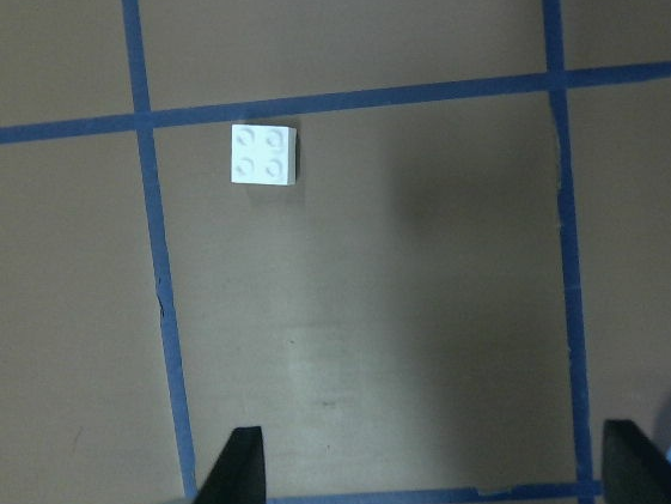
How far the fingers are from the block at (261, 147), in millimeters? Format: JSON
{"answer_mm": 198}
